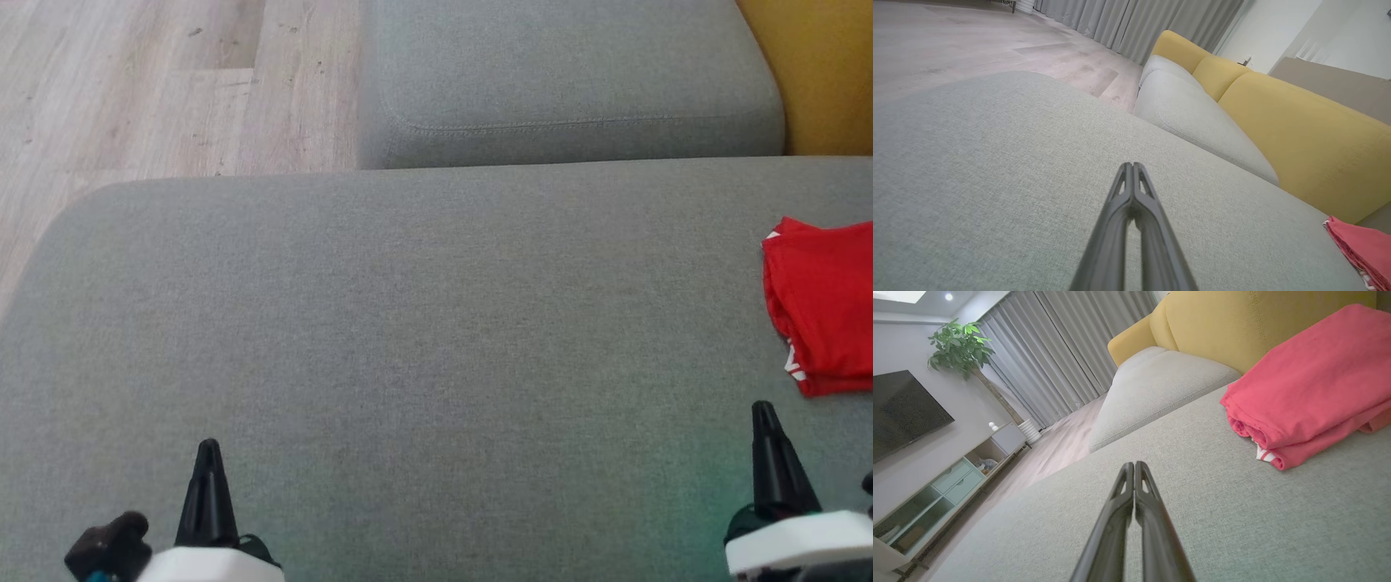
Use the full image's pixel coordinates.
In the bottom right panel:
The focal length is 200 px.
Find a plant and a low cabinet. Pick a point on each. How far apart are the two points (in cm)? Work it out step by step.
Plant: pixel (964, 344), depth ~ 258.3 cm
Low cabinet: pixel (946, 481), depth ~ 178.6 cm
Gap in the image plane ~ 181.0 cm
Depth gap = 258.3 - 178.6 = 79.7 cm
Straight-line distance = sqrt(gap in the image plane**2 + depth gap**2) = sqrt(181.0**2 + 79.7**2) = 197.8 cm
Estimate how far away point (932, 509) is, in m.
1.674
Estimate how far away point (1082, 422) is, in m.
2.723
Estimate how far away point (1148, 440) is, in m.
0.367
